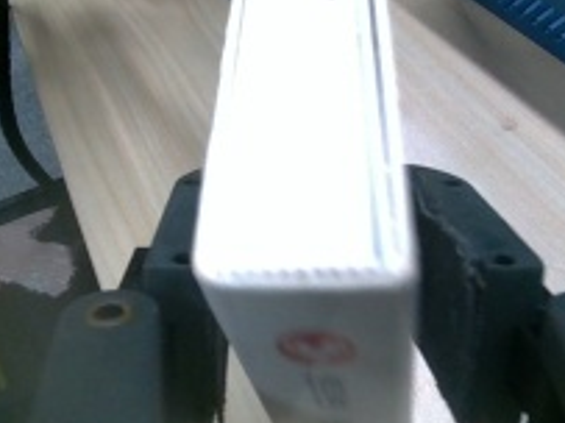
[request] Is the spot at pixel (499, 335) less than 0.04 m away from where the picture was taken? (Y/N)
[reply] N
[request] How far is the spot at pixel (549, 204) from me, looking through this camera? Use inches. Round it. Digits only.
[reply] 8
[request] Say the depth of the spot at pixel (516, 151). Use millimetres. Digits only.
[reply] 207
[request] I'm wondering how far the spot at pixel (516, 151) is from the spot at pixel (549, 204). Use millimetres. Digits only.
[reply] 24
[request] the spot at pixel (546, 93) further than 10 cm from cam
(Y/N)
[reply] Y
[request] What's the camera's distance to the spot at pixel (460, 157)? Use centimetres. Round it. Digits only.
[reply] 21
